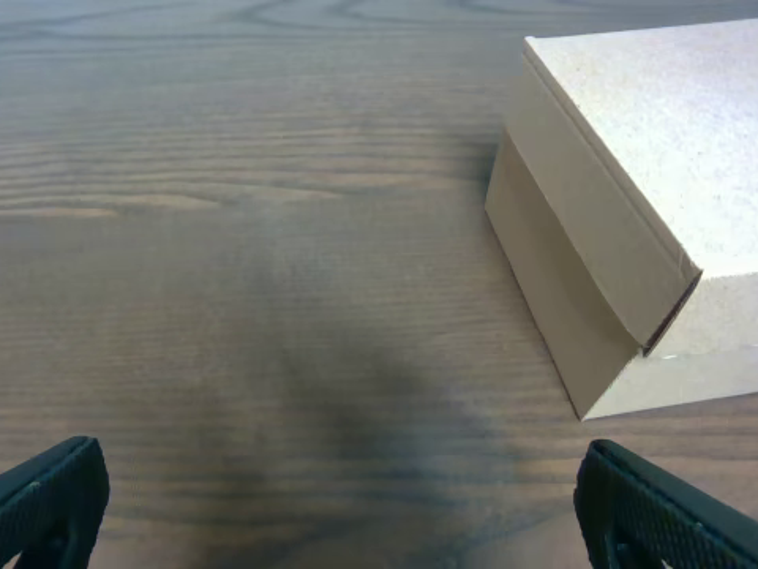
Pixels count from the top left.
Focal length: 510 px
Input: Alignment to the box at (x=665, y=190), two components please: lateral and vertical. I need it in m. Leave out the unit. Use signs: + is right and up.
Output: (+0.101, +0.030)
Input: Ignoring left-right and up-down, how far ahead of the fingers along the gripper's pointing direction is the box in m? Leave out the unit.
Output: 0.082
